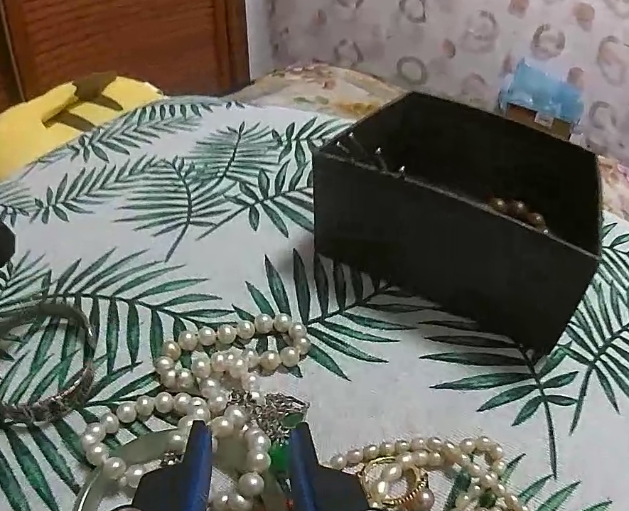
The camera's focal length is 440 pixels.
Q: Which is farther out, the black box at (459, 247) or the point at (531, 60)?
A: the point at (531, 60)
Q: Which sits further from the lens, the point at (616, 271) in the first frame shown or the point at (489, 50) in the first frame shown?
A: the point at (489, 50) in the first frame shown
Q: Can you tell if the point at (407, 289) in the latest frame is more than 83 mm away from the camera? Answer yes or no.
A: yes
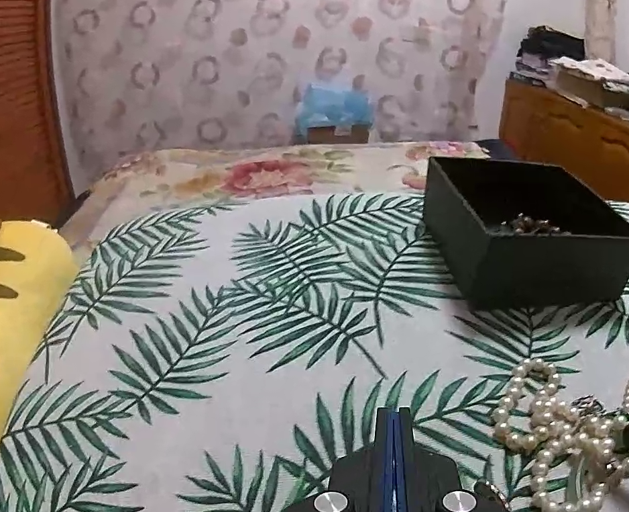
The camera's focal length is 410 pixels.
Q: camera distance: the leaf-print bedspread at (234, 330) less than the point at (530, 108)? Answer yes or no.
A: yes
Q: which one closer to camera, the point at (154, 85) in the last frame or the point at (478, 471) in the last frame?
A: the point at (478, 471) in the last frame
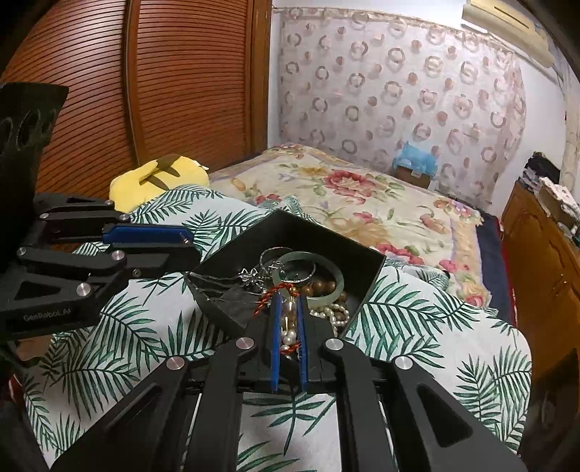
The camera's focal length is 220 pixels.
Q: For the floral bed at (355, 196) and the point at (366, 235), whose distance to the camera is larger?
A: the floral bed at (355, 196)
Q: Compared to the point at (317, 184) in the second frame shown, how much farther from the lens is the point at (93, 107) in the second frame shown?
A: 704 mm
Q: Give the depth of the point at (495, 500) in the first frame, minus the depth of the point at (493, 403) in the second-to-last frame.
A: -57 mm
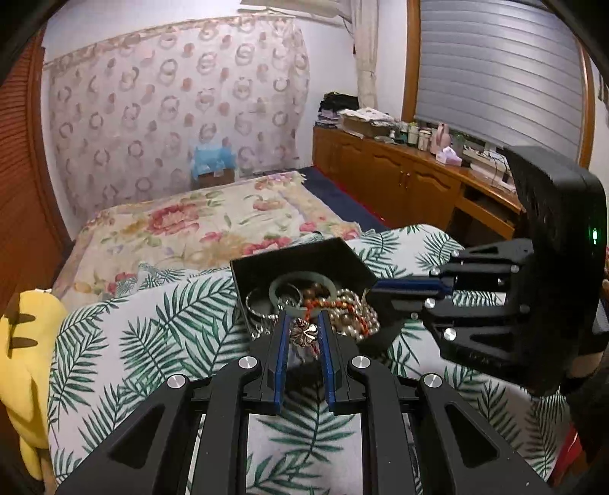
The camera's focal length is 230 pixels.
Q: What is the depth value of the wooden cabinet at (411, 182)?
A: 1306 mm
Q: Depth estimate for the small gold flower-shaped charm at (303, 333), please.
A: 129 mm
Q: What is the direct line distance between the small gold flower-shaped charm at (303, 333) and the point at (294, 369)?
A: 40 mm
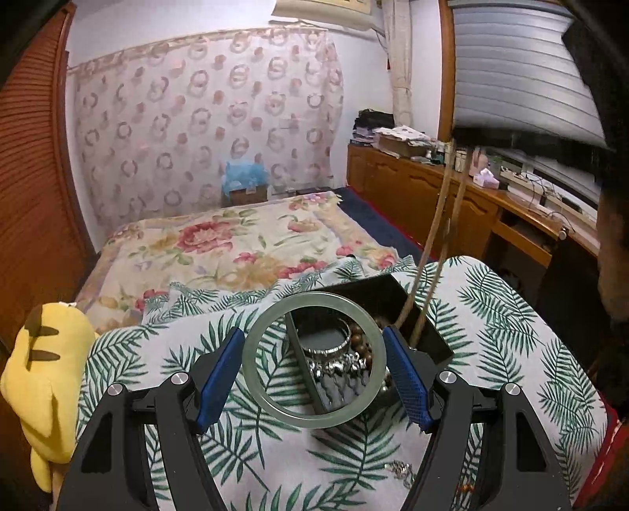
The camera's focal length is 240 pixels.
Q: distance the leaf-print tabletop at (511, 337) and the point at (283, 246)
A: 851 mm
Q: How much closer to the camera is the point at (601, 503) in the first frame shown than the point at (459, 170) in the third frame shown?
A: 1284 mm
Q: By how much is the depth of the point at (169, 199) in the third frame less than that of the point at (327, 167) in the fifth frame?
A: 1689 mm
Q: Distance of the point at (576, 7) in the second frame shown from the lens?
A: 1764 mm
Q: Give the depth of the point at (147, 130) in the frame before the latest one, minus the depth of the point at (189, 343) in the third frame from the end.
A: 1149 mm
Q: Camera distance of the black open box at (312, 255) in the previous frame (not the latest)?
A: 263 mm
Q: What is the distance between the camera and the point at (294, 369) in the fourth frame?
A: 150 mm
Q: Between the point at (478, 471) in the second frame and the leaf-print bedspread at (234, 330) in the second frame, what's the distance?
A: 155 mm
